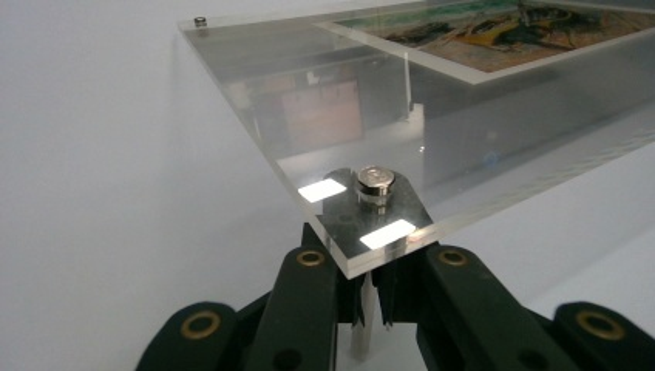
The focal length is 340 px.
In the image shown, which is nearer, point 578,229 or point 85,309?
point 85,309

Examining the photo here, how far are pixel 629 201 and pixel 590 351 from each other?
15.7cm

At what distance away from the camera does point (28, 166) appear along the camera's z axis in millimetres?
150

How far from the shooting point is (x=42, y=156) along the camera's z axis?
0.507 feet

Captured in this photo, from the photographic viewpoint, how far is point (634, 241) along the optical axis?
0.481 ft

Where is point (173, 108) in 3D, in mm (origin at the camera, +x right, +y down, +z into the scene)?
(-84, -42, 183)

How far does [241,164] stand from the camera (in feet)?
0.53

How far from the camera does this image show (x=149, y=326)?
0.11 m

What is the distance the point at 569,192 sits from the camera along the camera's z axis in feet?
0.54

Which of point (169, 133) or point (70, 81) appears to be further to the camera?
point (70, 81)

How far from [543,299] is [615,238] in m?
0.05

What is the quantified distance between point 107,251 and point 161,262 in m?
0.02

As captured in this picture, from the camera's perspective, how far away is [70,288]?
0.12m

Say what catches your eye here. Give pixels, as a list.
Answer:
- round metal stud (376, 181)
- thin clear post (369, 308)

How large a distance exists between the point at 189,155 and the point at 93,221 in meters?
0.05

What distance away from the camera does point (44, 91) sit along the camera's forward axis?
0.606ft

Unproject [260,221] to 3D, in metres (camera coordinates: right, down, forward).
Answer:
(-0.028, 0.015, 0.140)

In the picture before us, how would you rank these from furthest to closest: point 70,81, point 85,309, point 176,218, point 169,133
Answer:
point 70,81 > point 169,133 > point 176,218 > point 85,309
